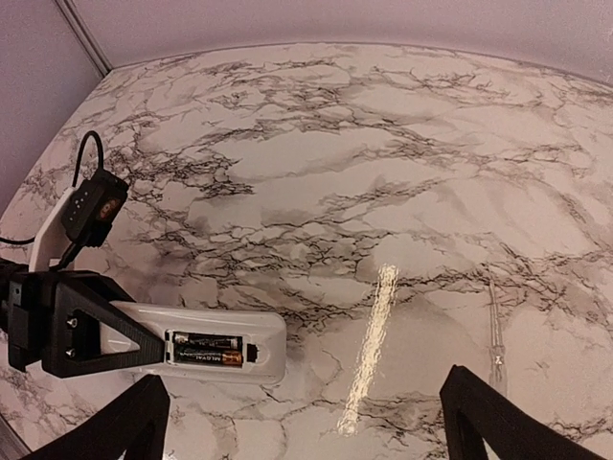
Depth to the spot at pixel (117, 312), please. (in inches) No need to be exact. Digits only.
7
Tell me how far into the scene the spot at pixel (308, 147) sits, measured from the camera. (in inches) No need to be exact. Digits only.
15
Depth of the spot at pixel (128, 333) from the viewer? (in inches) No need to be exact. Digits only.
7
What's the distance between the spot at pixel (268, 349) and the spot at pixel (308, 147)? (in inches) No need to be exact. Digits only.
10
